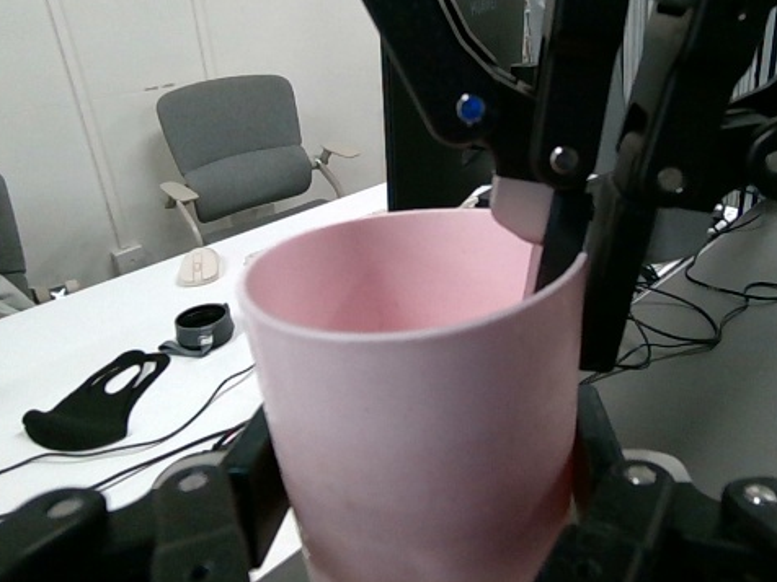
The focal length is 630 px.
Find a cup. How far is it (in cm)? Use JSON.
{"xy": [425, 410], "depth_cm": 9.5}
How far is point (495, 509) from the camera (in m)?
0.107
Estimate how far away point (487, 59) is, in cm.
12.2
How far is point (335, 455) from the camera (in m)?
0.101
